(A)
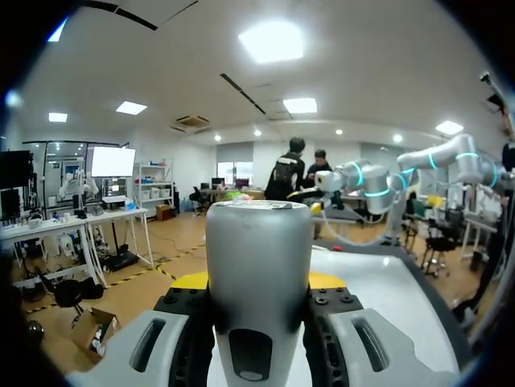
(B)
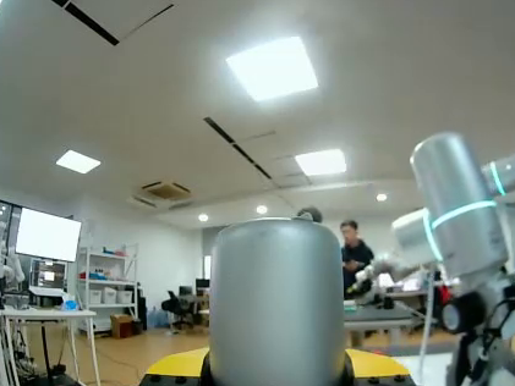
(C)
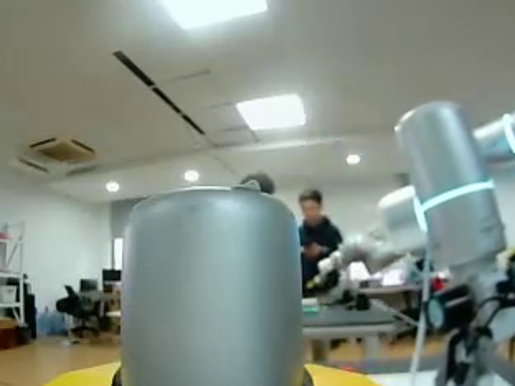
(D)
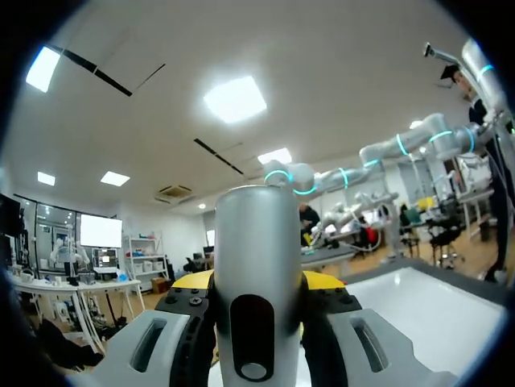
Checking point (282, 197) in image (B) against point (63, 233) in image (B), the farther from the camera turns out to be point (282, 197) in image (B).
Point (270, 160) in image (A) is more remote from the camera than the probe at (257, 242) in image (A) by 5.13 metres.
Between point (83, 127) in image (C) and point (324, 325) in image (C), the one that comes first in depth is point (324, 325) in image (C).
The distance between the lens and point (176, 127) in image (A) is 3.96 metres.
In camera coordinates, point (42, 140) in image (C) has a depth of 3.55 metres.
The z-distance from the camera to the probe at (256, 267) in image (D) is 0.07 metres.
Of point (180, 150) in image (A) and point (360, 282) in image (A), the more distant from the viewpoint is point (180, 150) in image (A).
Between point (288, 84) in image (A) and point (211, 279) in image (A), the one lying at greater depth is point (288, 84) in image (A).
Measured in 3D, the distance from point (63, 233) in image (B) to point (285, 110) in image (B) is 2.36 metres.
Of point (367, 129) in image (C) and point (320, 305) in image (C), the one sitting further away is point (367, 129) in image (C).
